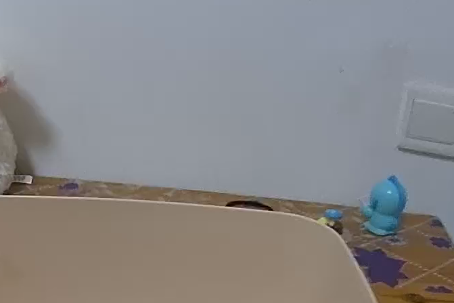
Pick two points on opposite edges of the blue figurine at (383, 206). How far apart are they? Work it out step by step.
True size ~ 7.5 cm
Opposite edges: (375, 234), (393, 175)
Apparent size = sqrt((393 - 375)**2 + (234 - 175)**2) = 62 px
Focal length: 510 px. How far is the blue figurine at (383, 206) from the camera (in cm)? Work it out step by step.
Depth = focal length * true size / apparent size = 510 * 7.5 / 62 = 61.7 cm
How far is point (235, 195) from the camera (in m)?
0.691
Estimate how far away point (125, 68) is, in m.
0.626
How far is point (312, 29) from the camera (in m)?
0.589
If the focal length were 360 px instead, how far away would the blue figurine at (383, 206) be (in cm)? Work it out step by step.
Depth = focal length * true size / apparent size = 360 * 7.5 / 62 = 43.5 cm
